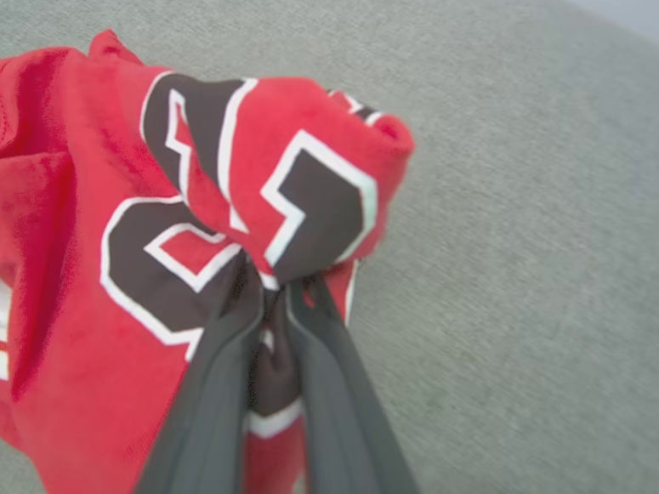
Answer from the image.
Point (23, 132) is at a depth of 0.13 meters.
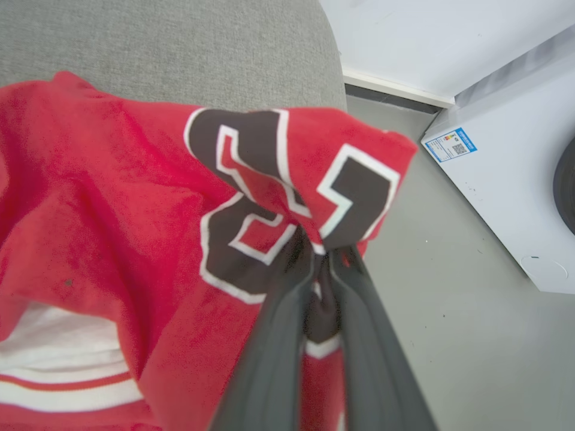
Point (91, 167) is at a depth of 0.16 meters.
